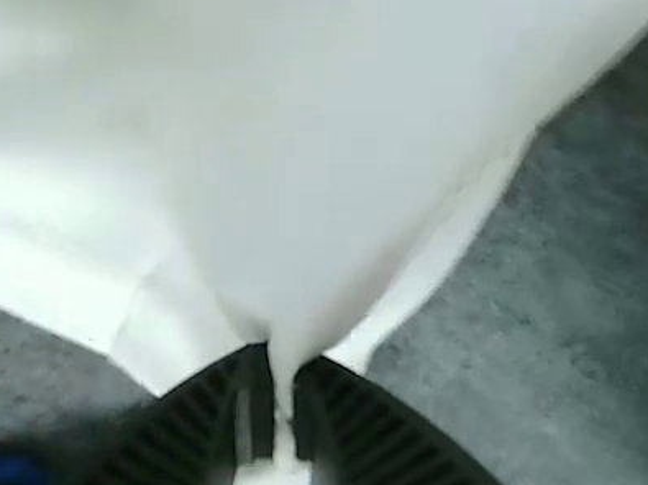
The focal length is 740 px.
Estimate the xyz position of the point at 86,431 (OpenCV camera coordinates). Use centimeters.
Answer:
(-6.7, 5.4, 21.0)

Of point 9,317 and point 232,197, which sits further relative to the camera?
point 9,317

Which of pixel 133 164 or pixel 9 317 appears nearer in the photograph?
pixel 133 164

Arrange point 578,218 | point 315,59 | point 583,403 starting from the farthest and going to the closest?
point 583,403
point 578,218
point 315,59

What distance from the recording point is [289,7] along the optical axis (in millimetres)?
160

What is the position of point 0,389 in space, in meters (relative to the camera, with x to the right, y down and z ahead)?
(-0.088, 0.040, 0.204)

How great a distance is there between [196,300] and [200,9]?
6.8cm

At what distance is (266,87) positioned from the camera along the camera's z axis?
16.5 cm

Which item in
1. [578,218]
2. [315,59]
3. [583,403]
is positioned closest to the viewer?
[315,59]

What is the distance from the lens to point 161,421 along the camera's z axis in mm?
108

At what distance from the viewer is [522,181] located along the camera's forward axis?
0.186 m

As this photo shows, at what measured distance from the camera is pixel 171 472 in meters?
0.099

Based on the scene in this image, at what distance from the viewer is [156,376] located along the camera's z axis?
0.611 ft

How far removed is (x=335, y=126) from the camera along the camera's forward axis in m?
0.168

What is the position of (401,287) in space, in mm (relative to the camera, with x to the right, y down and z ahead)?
(20, 11, 188)

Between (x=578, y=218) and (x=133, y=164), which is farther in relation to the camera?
(x=578, y=218)

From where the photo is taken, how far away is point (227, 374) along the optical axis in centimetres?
12.0

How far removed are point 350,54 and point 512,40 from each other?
0.036 m

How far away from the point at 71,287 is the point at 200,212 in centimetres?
3.7

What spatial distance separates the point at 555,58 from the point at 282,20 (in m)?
0.061

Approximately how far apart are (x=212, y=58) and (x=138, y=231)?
0.044 meters

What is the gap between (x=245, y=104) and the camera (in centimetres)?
16.6

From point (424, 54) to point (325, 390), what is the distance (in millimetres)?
82
